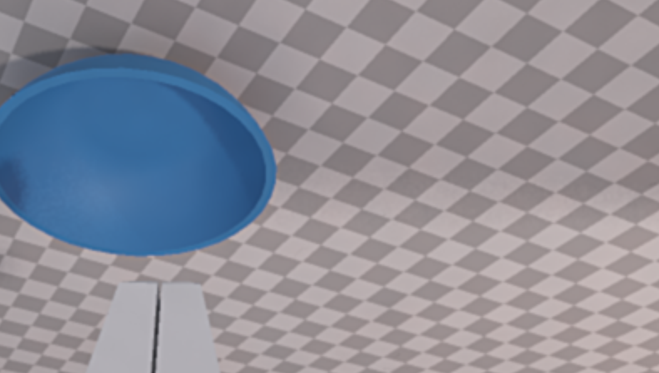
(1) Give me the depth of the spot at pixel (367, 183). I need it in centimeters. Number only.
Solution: 26.4
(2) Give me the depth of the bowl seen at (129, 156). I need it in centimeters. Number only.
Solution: 23.7
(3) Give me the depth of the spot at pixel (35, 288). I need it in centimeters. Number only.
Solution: 30.4
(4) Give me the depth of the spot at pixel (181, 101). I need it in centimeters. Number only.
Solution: 21.9
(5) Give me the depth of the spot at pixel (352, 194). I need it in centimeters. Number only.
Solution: 26.9
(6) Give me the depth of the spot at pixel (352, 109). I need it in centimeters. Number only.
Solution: 23.5
